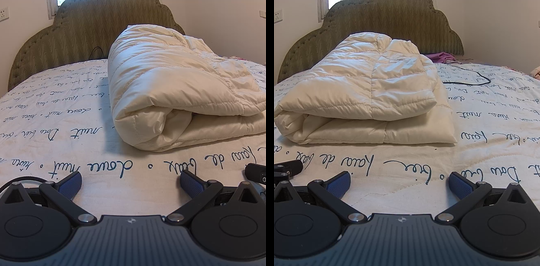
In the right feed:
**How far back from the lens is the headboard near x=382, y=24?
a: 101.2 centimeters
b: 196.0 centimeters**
a

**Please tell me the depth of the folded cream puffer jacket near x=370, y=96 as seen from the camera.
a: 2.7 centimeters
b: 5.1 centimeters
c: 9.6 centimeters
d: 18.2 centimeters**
d

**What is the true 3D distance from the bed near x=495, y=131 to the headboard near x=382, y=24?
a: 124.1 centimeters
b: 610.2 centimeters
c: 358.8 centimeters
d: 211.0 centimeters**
a

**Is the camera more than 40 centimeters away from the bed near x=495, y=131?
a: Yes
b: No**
b

